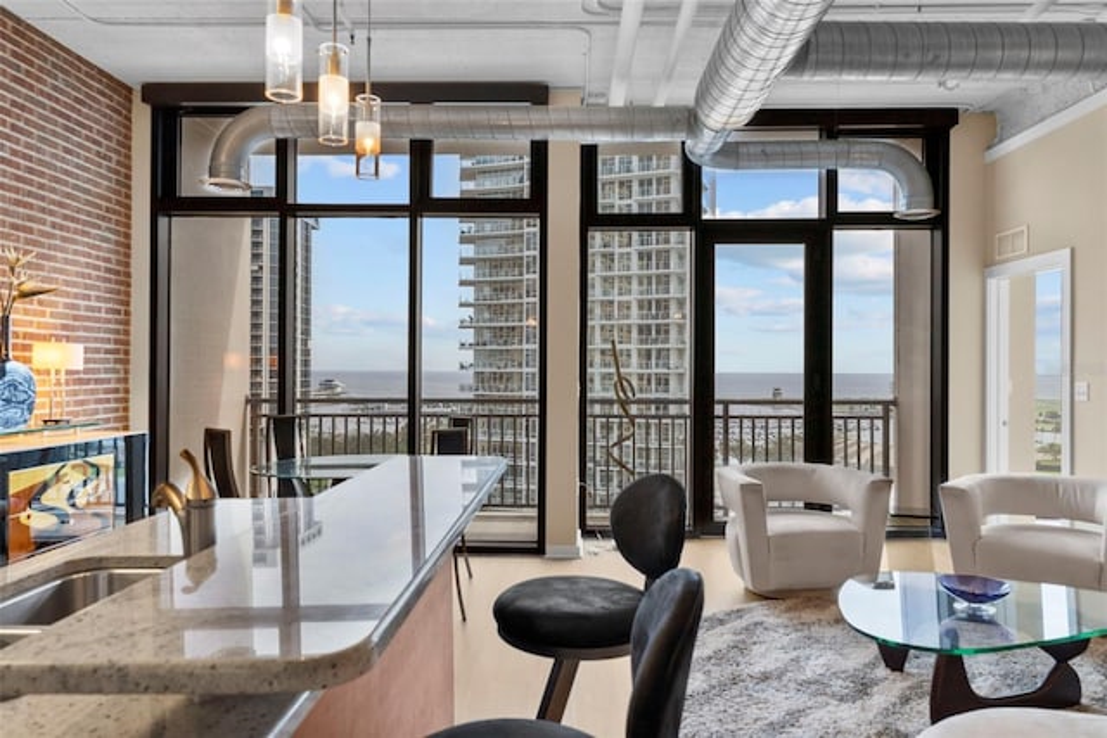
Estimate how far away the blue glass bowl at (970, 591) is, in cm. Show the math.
Edges: (938, 581), (1009, 591)
Physical size ≈ 28.3 cm
Size in pixels = √((1009 - 938)² + (591 - 581)²) = 72 px
Focal length ≈ 820 px
Distance from the camera = focal length × physical size / size in pixels = 820 × 28.3 / 72 = 322.3 cm
